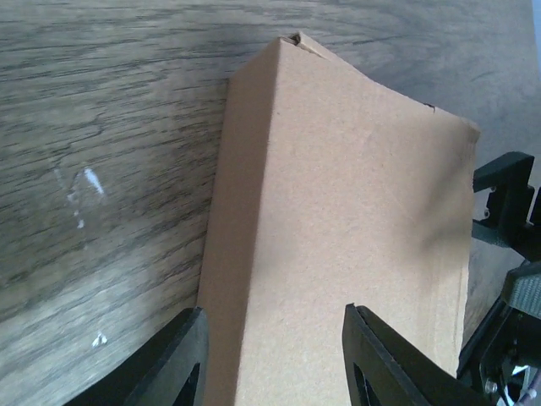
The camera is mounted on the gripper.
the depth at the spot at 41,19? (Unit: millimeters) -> Maybe 121 mm.
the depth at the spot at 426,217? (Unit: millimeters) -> Maybe 173 mm.
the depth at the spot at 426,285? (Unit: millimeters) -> Maybe 172 mm.
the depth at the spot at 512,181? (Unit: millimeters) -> Maybe 219 mm.
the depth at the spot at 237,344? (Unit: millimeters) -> Maybe 113 mm.
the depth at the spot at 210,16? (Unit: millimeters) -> Maybe 162 mm.
